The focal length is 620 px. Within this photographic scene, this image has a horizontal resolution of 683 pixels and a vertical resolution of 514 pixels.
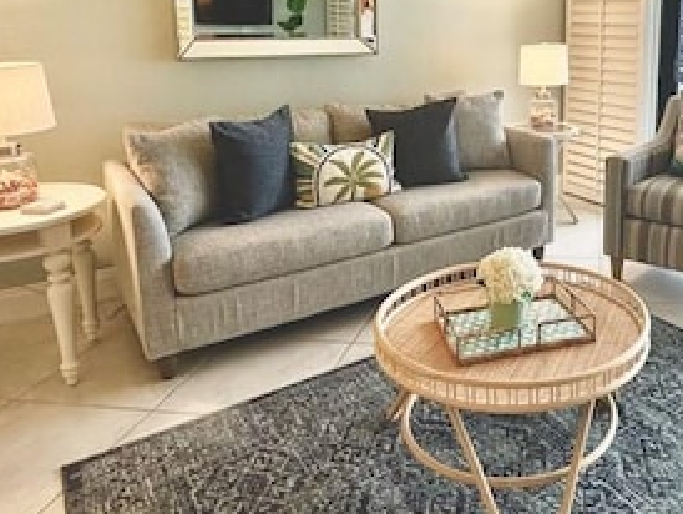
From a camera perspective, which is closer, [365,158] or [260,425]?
[260,425]

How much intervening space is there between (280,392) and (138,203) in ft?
2.76

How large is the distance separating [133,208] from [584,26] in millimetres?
3039

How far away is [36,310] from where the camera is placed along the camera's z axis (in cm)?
335

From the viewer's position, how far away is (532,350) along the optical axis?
5.57ft

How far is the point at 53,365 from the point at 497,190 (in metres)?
1.93

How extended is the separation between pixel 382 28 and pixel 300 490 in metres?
2.46

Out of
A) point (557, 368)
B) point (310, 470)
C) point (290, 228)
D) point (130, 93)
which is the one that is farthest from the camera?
point (130, 93)

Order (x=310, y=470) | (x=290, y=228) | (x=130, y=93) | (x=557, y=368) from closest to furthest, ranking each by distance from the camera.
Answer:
1. (x=557, y=368)
2. (x=310, y=470)
3. (x=290, y=228)
4. (x=130, y=93)

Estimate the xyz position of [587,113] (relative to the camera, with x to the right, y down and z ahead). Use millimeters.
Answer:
(1728, -994, 4054)

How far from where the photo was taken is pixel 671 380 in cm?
220

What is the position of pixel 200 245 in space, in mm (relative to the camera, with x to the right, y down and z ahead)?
(-471, -75, 2578)

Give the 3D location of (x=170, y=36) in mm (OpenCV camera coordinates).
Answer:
(-770, -1072, 3140)

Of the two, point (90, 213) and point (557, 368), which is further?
point (90, 213)

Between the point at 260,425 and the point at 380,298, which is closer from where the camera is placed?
the point at 260,425

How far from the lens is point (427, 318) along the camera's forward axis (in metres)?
1.96

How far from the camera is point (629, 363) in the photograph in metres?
1.55

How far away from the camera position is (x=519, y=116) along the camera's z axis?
4.13 meters

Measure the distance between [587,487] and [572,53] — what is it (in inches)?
124

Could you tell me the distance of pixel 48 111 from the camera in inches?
103

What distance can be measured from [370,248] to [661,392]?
1.31 meters

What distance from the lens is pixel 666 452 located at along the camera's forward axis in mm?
1893

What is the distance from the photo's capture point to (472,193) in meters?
2.98
